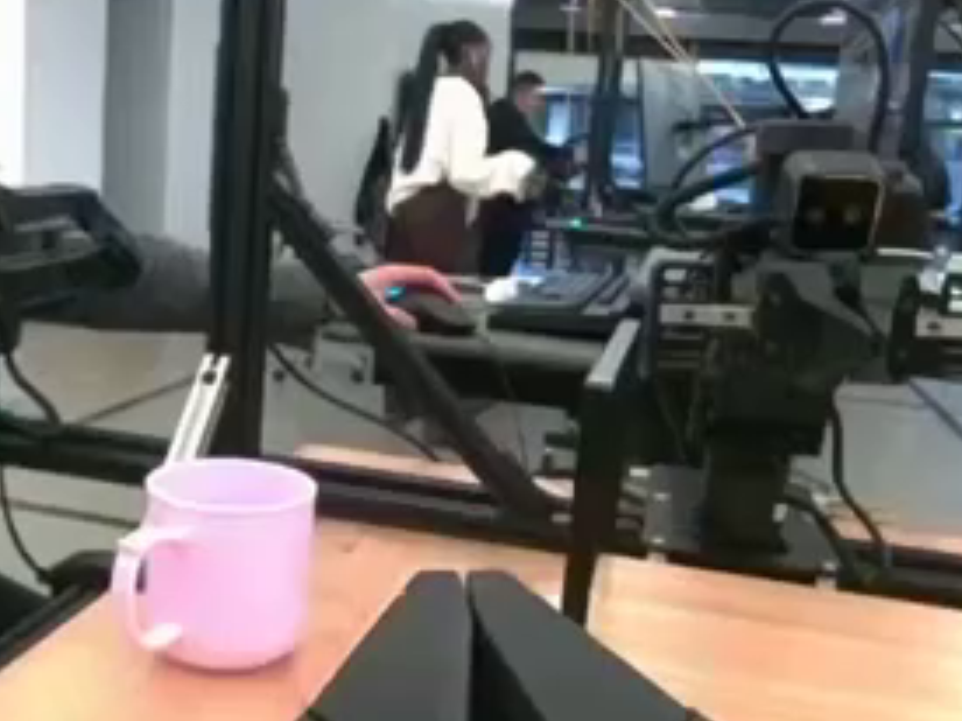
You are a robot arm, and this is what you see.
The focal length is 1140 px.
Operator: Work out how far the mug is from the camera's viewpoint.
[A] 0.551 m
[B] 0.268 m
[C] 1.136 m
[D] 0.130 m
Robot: [A] 0.551 m
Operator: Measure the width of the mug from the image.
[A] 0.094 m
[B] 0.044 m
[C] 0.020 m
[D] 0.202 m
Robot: [A] 0.094 m
